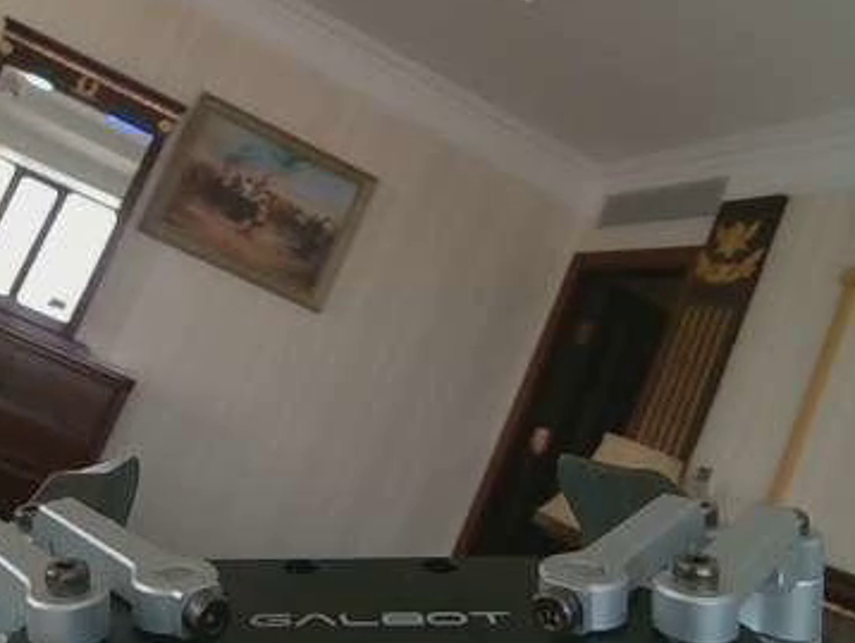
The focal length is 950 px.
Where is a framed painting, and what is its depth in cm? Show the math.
Position in the image: (256, 201)
Edges: (167, 159), (349, 242)
Span in pixels = sqrt((349 - 167)^2 + (242 - 159)^2) = 200 px
True span ≈ 81.2 cm
Depth = focal length * true span / span in pixels = 950 * 81.2 / 200 = 385.7 cm
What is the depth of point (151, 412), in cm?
364.9
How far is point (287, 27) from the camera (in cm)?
382.2
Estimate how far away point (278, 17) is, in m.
3.81
